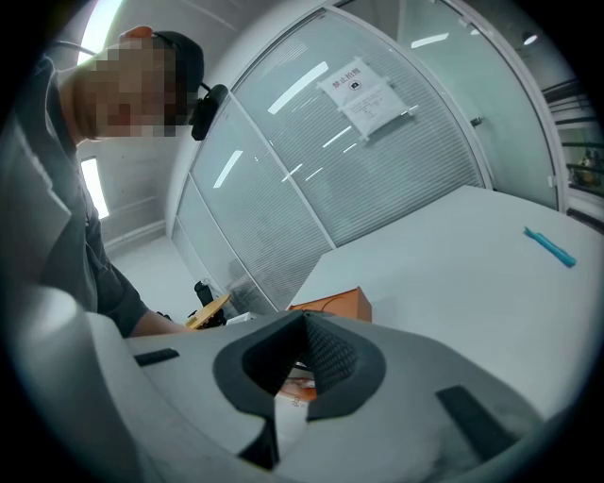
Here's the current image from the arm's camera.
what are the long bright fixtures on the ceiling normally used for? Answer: lighting up the room
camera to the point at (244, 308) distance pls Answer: ~205.2 centimetres.
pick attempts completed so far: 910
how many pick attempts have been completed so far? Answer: 910 pick attempts have been completed so far.
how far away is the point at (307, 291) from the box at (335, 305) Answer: ~33.2 centimetres.
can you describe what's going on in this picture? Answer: a person in a dark cap and grey top is leaning over a white table in a bright room with frosted glass walls. the view is a fisheye shot from a gripper, with its pale body and dark jaws at the bottom. there's a sign taped to the glass and a few items on the table.
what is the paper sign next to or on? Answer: it's stuck on the glass partition.
